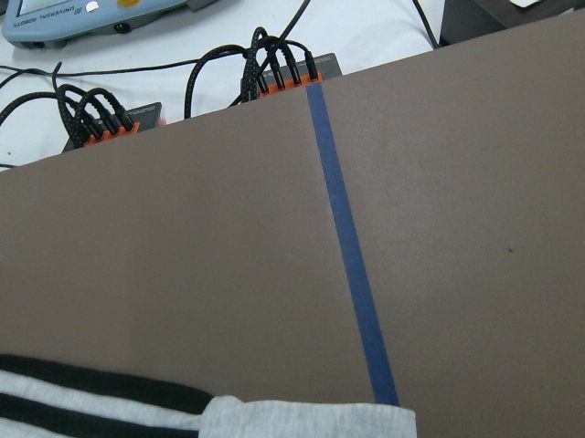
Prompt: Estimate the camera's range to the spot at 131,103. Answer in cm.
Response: Maybe 44.5 centimeters.

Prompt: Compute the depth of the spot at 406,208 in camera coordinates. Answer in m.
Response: I'd say 0.227 meters.

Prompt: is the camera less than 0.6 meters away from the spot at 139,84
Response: Yes.

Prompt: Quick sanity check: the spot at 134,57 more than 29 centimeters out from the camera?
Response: Yes.

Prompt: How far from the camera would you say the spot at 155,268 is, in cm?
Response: The spot at 155,268 sits about 24.1 centimeters away.

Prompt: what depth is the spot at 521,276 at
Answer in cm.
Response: Looks like 20.1 centimeters.

